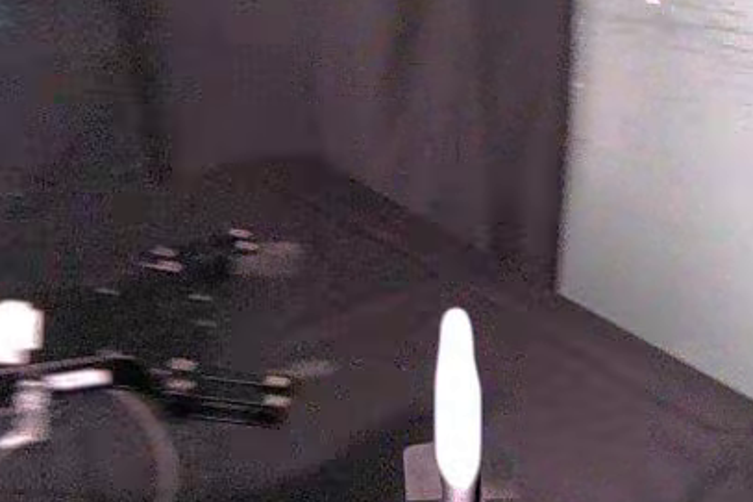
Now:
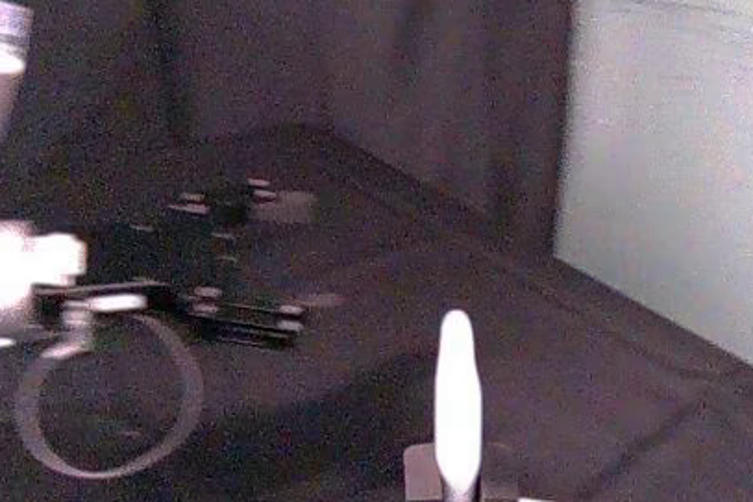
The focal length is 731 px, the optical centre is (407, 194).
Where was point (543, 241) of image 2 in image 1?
[546, 278]
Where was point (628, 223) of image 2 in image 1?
[634, 250]
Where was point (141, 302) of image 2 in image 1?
[106, 378]
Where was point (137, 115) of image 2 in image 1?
[116, 146]
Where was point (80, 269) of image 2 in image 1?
[35, 343]
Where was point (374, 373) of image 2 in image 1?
[372, 436]
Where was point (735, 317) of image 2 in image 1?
[750, 350]
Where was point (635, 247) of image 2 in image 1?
[642, 275]
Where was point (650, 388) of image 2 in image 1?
[677, 449]
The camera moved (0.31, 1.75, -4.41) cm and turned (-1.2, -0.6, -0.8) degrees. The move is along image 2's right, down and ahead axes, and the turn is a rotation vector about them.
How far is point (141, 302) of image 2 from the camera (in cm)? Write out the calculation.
Match in image 1: (106, 378)
Lens distortion: small
With the camera's turn undone = (106, 378) rotated by (1.2, 0.6, 0.8) degrees = (114, 357)
Shift in y = 357 - 302 = 55 px
Pixels from centre = 357 - 194 = 163 px
Depth = (focal length * move down - pixels from centre * move ahead) / shift = (731 * 1.75 - 163 * (-4.41)) / 55 = (1279.25 - (-718.83)) / 55 = 1998.08 / 55 = 36.3 cm
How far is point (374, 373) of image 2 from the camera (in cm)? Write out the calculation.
Match in image 1: (372, 436)
Lens distortion: small
With the camera's turn undone = (372, 436) rotated by (1.2, 0.6, 0.8) degrees = (377, 419)
Shift in y = 419 - 373 = 46 px
Pixels from centre = 419 - 194 = 225 px
Depth = (focal length * move down - pixels from centre * move ahead) / shift = (731 * 1.75 - 225 * (-4.41)) / 46 = (1279.25 - (-992.25)) / 46 = 2271.5 / 46 = 49.4 cm
